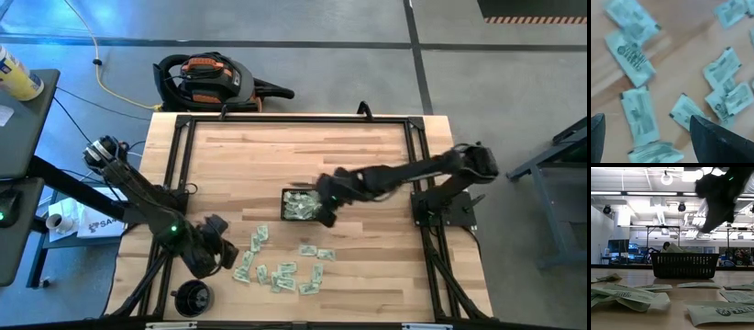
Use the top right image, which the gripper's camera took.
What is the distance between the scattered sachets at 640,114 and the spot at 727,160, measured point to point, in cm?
13.6
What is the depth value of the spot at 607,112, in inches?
7.2
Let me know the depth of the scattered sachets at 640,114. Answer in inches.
8.0
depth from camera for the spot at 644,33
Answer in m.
0.209
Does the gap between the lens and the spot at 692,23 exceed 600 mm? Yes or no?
no
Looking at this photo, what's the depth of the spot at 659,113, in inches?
8.6
